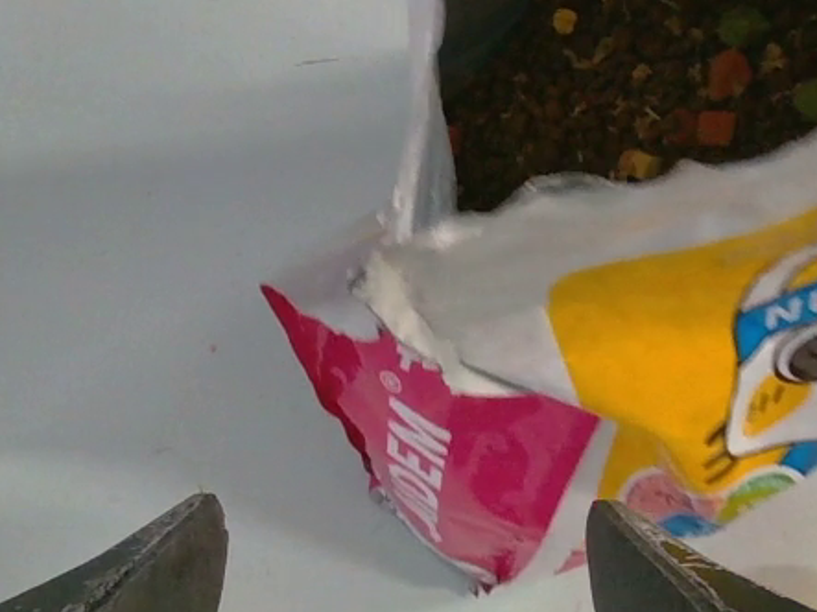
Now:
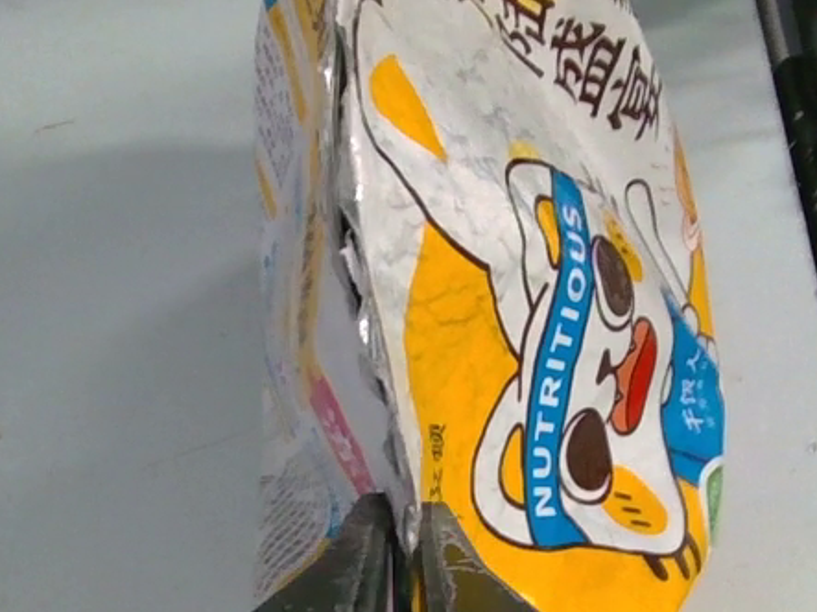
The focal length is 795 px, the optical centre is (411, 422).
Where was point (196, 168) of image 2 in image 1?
hidden
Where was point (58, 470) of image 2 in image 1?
[264, 391]
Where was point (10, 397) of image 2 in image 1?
[228, 312]
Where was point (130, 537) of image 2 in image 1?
[328, 468]
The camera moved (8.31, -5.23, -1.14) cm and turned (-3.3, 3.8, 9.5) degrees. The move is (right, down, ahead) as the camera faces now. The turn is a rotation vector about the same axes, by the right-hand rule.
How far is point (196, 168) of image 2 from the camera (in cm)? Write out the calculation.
Match in image 1: hidden, so can't triangulate
Depth by eye: about 44.1 cm
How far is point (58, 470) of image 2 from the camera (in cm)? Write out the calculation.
Match in image 1: (264, 391)
Lens distortion: small
Without the rotation = (264, 391) rotated by (3.3, -3.8, -9.5) degrees = (201, 374)
Disparity in x = 201 - 58 = 143 px
Pixels from centre = 201 - 411 = -210 px
Depth = (focal length * move right - pixels from centre * move ahead) / disparity = (795 * 8.31 - (-210) * (-1.14)) / 143 = (6606.45 - 239.4) / 143 = 6367.05 / 143 = 44.5 cm
